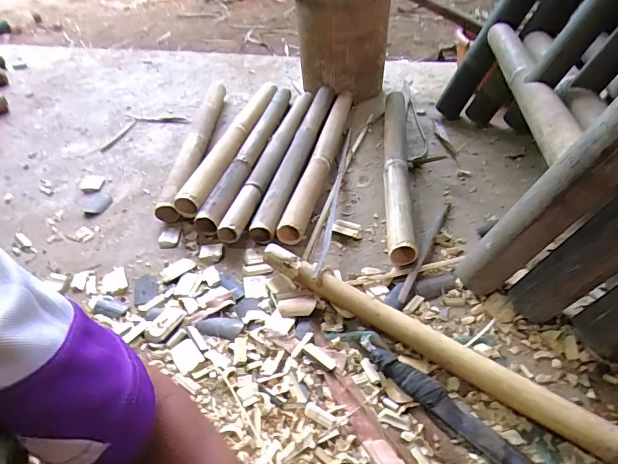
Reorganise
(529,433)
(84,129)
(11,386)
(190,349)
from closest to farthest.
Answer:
1. (11,386)
2. (529,433)
3. (190,349)
4. (84,129)

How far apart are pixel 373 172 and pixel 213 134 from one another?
0.45 meters

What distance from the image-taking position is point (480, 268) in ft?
2.11

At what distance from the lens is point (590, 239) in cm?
54.7

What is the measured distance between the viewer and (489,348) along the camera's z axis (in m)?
0.60

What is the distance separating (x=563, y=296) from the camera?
0.58 m

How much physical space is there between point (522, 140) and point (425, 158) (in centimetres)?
24.5

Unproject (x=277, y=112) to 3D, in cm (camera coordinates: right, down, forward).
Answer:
(-8.5, -32.3, 113.2)

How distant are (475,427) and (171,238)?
2.039 ft

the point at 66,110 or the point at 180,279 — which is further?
the point at 66,110

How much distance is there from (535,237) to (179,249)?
611 mm

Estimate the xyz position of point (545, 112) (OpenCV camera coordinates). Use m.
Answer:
(0.354, -0.179, 0.630)

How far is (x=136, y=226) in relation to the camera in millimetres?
881

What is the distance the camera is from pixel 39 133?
4.037ft

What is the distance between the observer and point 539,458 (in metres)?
0.50

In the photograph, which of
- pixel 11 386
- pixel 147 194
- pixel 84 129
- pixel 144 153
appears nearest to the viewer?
pixel 11 386

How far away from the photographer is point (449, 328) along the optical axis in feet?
2.10

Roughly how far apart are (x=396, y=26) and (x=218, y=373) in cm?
195.5

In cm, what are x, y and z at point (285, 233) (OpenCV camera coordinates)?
(-4.5, 0.4, 79.4)

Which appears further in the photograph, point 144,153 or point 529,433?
point 144,153

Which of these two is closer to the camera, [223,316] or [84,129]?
[223,316]

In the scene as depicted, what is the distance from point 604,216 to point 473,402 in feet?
0.95

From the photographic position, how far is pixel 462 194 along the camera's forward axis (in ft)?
2.88
